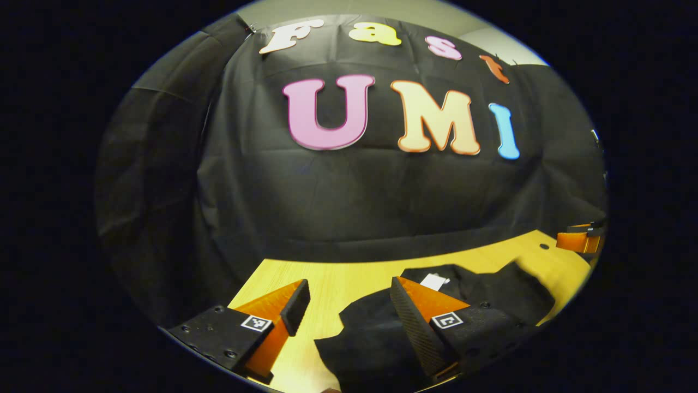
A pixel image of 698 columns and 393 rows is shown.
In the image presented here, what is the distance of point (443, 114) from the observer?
0.440 metres

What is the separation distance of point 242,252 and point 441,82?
3.426ft

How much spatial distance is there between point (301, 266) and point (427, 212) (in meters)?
0.430

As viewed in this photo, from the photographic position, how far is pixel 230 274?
0.510 m

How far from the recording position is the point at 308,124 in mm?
461

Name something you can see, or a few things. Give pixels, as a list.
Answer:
- garment [381,333]

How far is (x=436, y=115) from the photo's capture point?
0.442m

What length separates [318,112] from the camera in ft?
1.484

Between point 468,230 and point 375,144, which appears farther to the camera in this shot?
point 468,230

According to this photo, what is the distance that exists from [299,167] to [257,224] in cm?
27.8

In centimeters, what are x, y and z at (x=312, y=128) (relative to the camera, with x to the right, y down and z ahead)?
(-10.7, -23.5, 46.4)

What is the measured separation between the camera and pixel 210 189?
45.6 cm

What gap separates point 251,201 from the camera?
52.6 cm

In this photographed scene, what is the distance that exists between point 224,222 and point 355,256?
1.611ft

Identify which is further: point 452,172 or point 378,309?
point 452,172

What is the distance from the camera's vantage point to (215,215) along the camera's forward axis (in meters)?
0.475

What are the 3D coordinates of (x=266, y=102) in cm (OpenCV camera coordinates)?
(-27.1, -35.8, 44.0)

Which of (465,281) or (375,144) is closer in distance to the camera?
(465,281)
